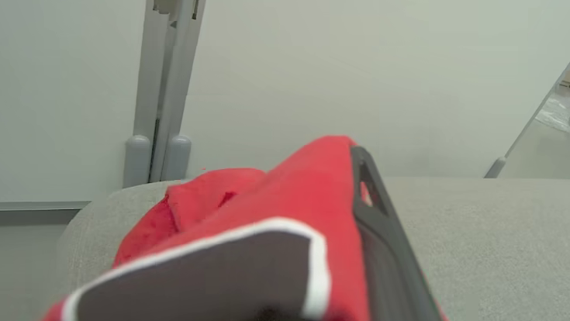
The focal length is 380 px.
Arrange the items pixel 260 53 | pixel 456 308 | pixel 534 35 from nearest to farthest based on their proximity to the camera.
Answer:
pixel 456 308 → pixel 260 53 → pixel 534 35

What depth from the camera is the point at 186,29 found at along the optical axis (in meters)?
0.627

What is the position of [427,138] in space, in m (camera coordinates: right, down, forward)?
(0.374, -0.057, 0.965)

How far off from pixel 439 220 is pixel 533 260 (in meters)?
0.148

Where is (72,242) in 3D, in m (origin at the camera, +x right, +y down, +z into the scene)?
(-0.217, 0.083, 0.423)

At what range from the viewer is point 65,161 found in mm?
715

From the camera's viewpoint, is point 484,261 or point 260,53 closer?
point 484,261

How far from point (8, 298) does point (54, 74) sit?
369 millimetres

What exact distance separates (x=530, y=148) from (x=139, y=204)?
2.290 meters

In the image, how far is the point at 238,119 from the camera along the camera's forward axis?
0.763 metres

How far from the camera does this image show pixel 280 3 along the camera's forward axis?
0.634 meters

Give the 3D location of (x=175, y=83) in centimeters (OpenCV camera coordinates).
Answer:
(-19.0, -13.6, 68.1)

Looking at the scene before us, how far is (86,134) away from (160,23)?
238mm

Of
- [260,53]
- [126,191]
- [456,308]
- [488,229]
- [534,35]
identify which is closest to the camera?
[456,308]

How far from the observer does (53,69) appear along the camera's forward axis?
0.608 metres

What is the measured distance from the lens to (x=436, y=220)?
541 mm

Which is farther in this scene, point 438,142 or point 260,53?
point 438,142

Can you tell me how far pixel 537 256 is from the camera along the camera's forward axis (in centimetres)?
53.4

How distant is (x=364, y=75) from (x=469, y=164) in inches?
21.09

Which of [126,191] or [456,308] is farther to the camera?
[126,191]

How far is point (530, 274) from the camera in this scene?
499 millimetres

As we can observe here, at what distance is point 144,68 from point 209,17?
139 millimetres

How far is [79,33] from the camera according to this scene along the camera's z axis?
23.06 inches
